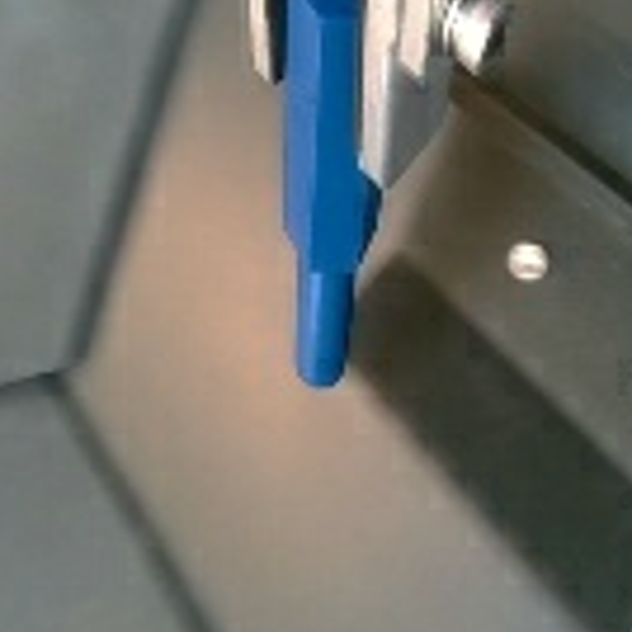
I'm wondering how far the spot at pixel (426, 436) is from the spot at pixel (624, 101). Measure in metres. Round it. 0.10
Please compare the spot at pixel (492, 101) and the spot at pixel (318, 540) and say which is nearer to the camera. spot at pixel (492, 101)
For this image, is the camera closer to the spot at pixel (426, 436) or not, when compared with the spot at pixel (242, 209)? yes
